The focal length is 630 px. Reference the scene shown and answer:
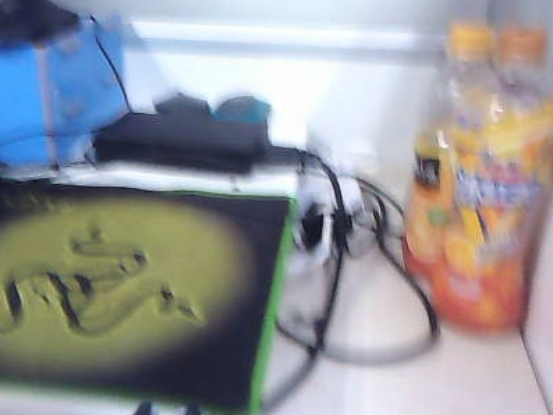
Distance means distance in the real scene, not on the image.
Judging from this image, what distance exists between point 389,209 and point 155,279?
12.17 inches

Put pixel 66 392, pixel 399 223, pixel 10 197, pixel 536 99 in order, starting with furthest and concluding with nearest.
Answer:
1. pixel 399 223
2. pixel 10 197
3. pixel 536 99
4. pixel 66 392

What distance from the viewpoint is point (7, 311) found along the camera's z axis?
1.274ft

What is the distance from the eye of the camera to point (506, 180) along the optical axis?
1.412 feet

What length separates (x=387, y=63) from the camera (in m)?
0.704

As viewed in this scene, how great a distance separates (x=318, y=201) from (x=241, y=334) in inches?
8.67

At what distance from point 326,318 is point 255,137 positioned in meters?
0.181

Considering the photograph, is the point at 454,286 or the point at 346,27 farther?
the point at 346,27

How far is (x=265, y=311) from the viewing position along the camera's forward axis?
0.399 m

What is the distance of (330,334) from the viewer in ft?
1.591

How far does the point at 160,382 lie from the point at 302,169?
0.931ft

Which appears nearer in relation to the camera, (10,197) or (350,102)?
(10,197)

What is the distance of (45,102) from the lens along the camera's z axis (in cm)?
55.3

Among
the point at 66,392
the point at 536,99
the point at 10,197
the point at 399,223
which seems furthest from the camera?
the point at 399,223

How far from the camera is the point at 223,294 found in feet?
1.347

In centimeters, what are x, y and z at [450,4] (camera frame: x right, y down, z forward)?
(18.9, -22.0, 69.2)

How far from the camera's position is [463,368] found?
0.462 metres

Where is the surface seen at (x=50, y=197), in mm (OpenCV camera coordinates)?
(-192, -8, 527)

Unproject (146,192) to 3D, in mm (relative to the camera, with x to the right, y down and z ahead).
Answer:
(-111, -12, 536)

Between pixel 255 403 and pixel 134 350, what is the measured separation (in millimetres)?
77

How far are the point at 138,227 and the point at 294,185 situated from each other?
0.146 metres

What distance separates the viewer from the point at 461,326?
0.493 metres

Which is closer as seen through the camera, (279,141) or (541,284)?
(541,284)
